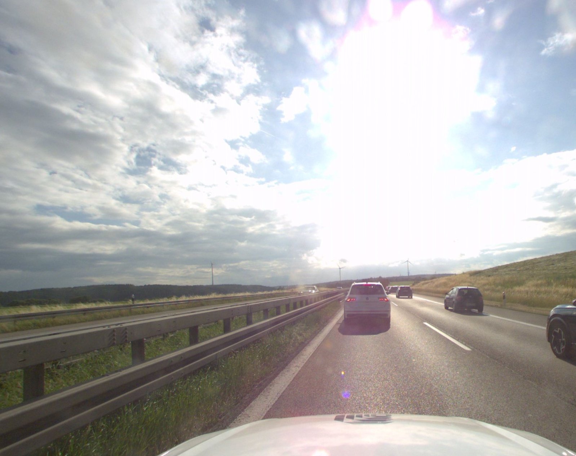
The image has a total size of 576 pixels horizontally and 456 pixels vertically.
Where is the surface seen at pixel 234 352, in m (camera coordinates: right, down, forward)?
(-0.88, 2.09, 5.98)

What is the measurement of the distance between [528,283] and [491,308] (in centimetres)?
2356

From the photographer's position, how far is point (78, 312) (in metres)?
22.2

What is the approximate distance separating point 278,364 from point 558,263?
8028cm

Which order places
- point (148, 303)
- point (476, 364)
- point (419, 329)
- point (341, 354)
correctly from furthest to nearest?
point (148, 303)
point (419, 329)
point (341, 354)
point (476, 364)

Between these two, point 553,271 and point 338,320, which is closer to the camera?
point 338,320

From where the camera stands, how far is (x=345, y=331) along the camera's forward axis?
11.4 meters

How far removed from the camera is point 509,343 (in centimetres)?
756

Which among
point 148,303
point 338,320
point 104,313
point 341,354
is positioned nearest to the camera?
point 341,354

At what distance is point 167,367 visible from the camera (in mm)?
4131

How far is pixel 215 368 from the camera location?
210 inches

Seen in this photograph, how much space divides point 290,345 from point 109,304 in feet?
67.8

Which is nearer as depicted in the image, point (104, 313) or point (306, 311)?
point (306, 311)

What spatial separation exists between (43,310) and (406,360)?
21.0 metres

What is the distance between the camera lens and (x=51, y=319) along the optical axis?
2070 cm

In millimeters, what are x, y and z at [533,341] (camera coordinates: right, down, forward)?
(6318, 2824, 7726)

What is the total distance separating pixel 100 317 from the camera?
23.3 meters

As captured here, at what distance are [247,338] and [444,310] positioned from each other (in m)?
15.5

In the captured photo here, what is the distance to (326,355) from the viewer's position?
23.9 feet

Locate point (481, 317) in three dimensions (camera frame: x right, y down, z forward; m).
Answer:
(8.82, 3.93, 14.24)

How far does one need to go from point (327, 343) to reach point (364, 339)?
1.04 metres

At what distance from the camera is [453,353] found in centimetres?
675

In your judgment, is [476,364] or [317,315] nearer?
[476,364]
